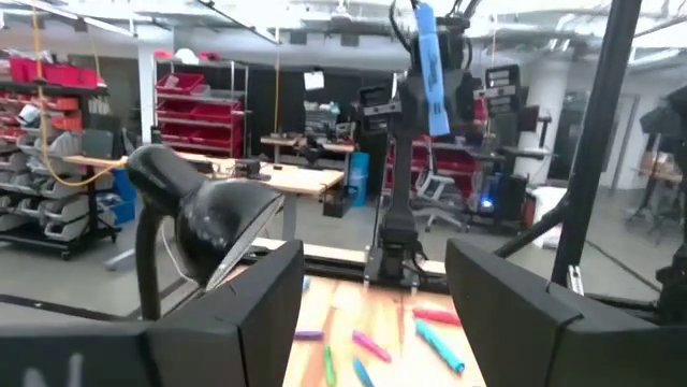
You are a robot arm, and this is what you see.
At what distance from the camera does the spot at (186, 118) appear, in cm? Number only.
483.3
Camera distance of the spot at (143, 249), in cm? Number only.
39.2
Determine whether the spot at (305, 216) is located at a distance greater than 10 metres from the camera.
Nope
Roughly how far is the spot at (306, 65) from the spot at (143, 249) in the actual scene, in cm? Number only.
512.5
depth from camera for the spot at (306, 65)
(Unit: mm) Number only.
5101
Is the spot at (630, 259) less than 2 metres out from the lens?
Nope
